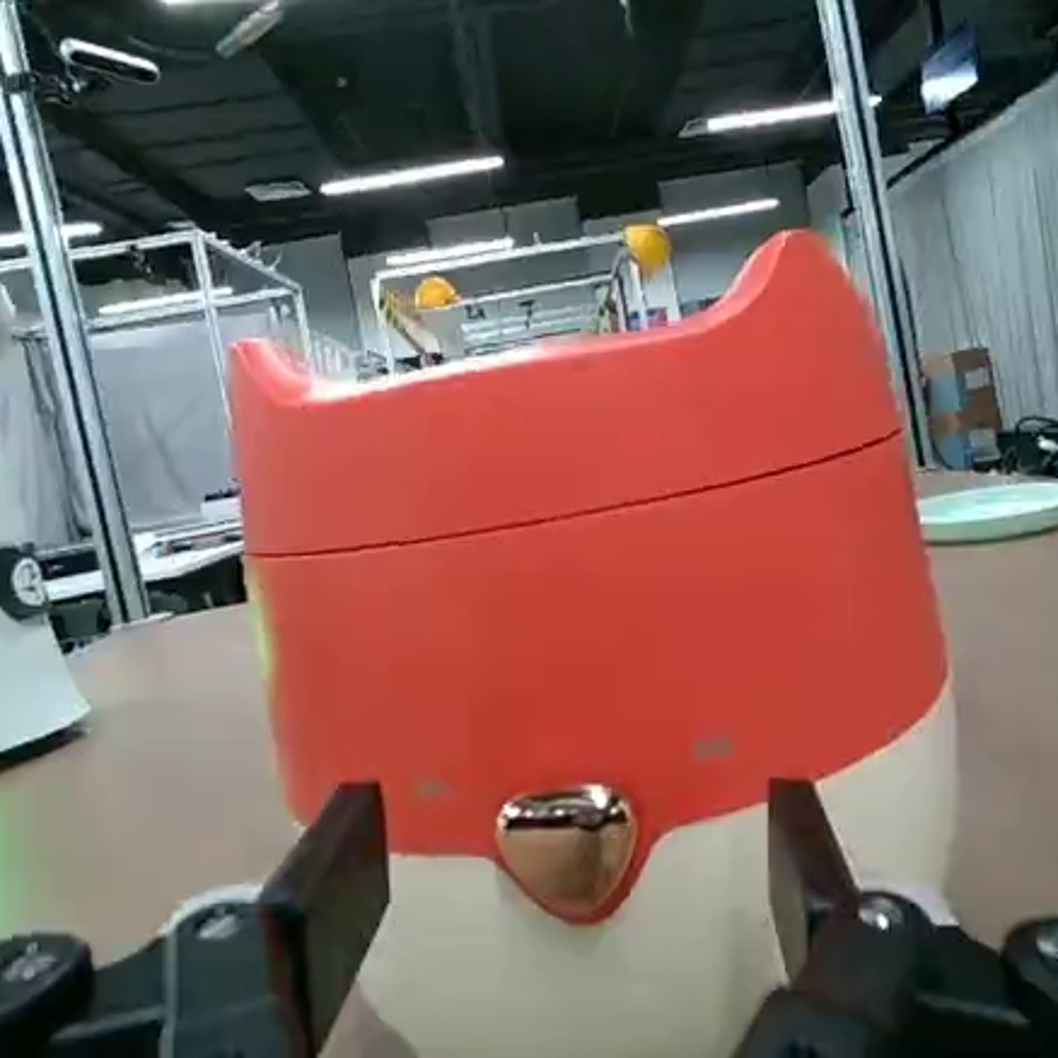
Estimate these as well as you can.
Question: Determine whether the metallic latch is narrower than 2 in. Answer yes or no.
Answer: yes

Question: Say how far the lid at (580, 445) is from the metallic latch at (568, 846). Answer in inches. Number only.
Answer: 2.9

